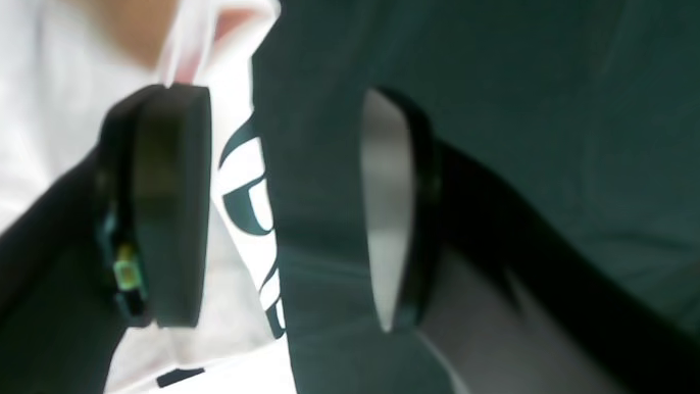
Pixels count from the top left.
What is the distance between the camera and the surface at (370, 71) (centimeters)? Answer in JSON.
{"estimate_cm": 22}
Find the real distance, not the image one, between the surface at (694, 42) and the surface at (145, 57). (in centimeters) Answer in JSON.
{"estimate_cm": 28}
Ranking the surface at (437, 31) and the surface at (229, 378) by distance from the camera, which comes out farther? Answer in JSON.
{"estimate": "surface at (229, 378)"}
